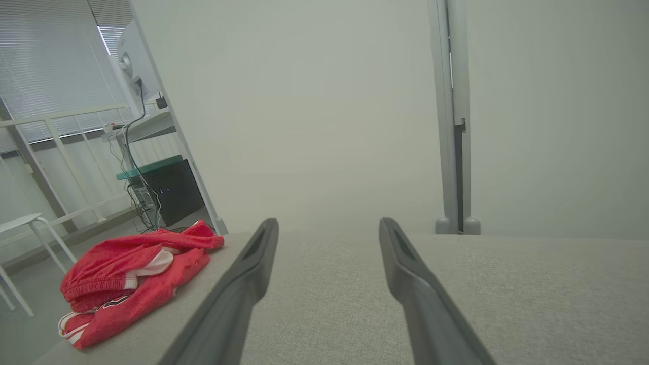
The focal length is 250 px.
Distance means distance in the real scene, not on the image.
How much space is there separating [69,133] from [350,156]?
282.2 cm

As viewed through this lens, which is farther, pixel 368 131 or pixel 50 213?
pixel 50 213

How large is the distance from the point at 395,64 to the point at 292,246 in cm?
48.7

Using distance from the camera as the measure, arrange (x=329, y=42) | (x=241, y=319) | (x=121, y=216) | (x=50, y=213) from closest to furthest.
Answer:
(x=241, y=319), (x=329, y=42), (x=50, y=213), (x=121, y=216)

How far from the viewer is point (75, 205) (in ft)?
7.487

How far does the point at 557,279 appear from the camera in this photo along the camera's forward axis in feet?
0.851

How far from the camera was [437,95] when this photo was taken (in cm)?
57.9

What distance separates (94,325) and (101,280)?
60 mm

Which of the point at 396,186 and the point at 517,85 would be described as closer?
the point at 517,85

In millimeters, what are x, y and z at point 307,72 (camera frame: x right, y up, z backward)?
(-51, 367, -693)

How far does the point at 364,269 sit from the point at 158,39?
3.560 ft

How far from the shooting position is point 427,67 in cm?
56.5

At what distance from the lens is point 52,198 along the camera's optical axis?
7.028 ft

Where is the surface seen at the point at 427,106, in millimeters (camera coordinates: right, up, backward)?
(244, 235, -597)

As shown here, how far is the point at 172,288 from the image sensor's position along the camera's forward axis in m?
0.379

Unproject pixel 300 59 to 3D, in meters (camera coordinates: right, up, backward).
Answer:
(-0.069, 0.399, -0.686)

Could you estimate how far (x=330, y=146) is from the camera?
753 millimetres

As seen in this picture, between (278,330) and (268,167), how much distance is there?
2.268ft

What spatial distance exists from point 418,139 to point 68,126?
9.879 ft

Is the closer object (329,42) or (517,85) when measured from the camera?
(517,85)

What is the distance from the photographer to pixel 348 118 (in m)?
0.694

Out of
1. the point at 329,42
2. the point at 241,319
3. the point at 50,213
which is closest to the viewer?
the point at 241,319

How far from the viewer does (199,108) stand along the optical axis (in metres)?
0.928
